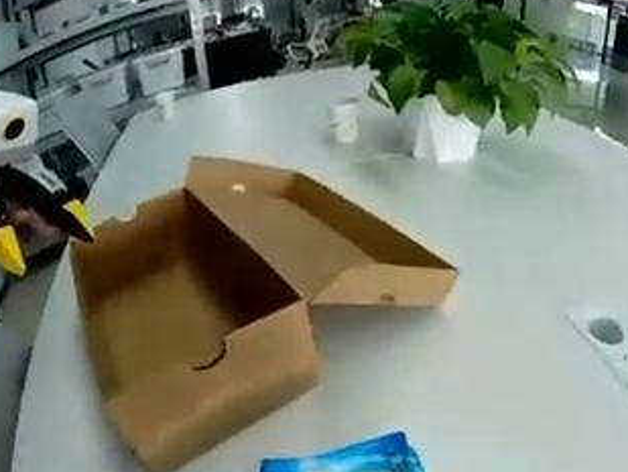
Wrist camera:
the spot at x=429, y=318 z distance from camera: 15.3 in
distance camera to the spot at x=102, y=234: 18.4 in
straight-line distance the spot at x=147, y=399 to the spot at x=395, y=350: 8.4 in
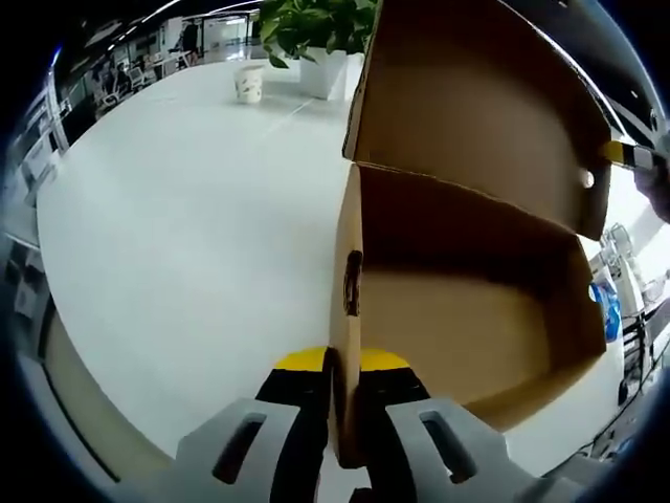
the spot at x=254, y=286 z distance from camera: 6.7 in
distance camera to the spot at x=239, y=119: 12.7 in
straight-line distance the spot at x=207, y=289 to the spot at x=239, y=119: 12.8 in
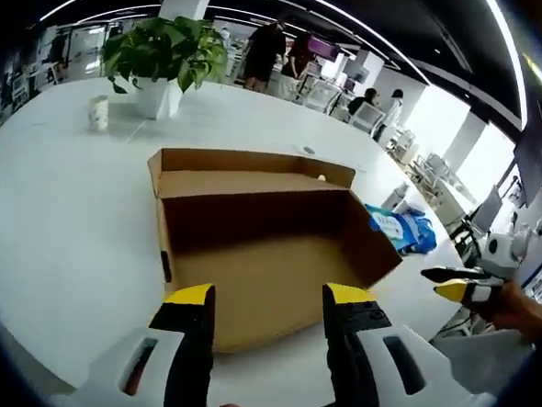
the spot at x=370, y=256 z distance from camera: 10.9 in
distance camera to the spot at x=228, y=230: 10.2 in
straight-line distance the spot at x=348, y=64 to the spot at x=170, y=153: 164.7 in
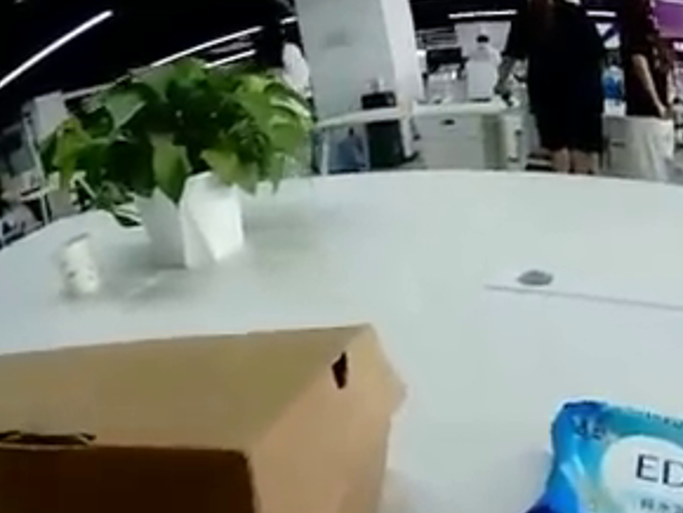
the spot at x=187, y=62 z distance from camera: 23.6 in
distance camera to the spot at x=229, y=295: 22.1 in
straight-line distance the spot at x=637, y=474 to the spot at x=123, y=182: 25.3 in
